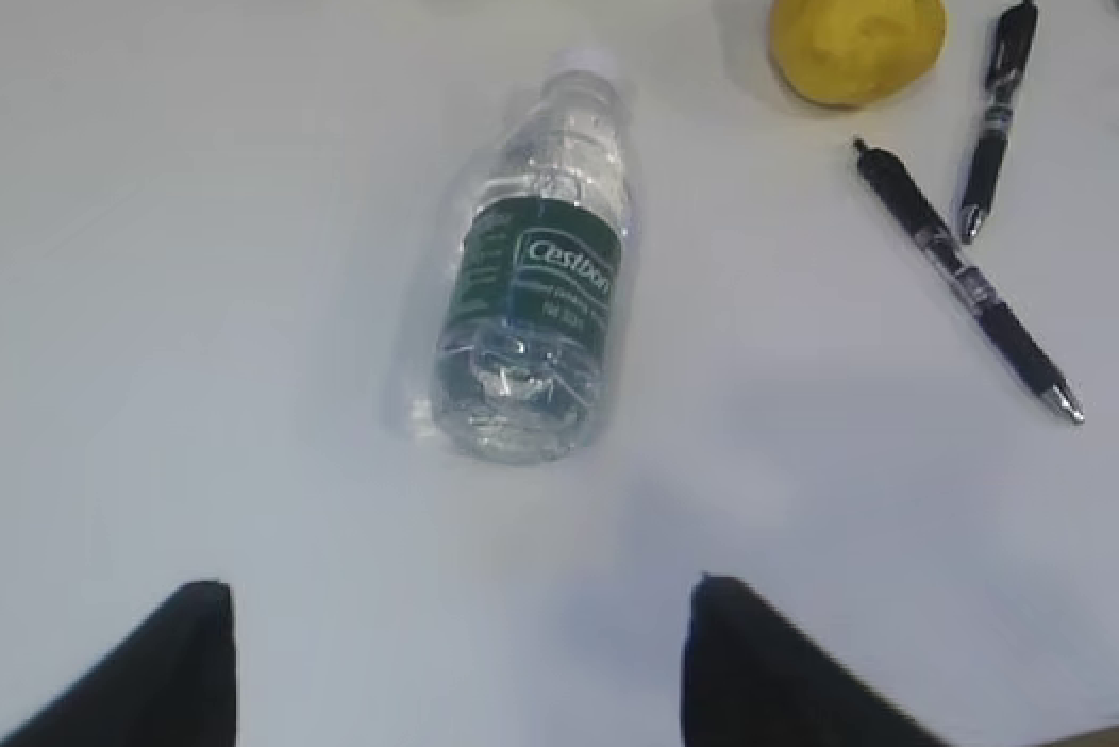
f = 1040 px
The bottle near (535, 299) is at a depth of 36cm.
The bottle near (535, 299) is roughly 6cm across.
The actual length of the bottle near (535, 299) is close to 17cm.
